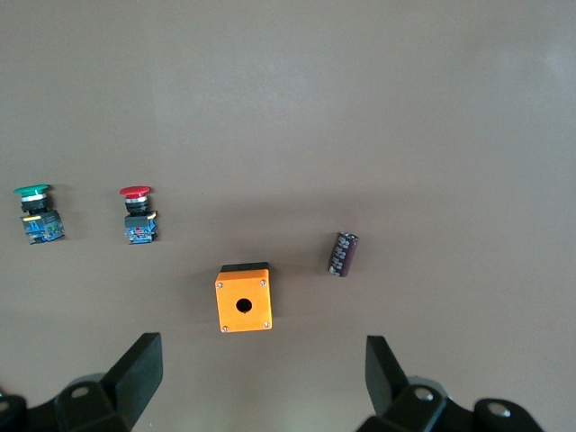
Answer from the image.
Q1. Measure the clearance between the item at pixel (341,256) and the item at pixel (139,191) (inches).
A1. 10.8

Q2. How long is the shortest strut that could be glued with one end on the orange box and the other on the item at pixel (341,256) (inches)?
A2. 3.5

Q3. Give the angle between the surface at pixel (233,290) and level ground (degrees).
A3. 1

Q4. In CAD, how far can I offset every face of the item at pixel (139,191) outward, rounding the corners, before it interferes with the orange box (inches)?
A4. 5.8

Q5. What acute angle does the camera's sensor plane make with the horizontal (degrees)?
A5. 13

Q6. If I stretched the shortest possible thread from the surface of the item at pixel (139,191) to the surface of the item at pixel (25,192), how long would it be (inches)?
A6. 4.1

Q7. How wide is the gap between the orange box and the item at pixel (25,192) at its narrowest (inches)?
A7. 10.4

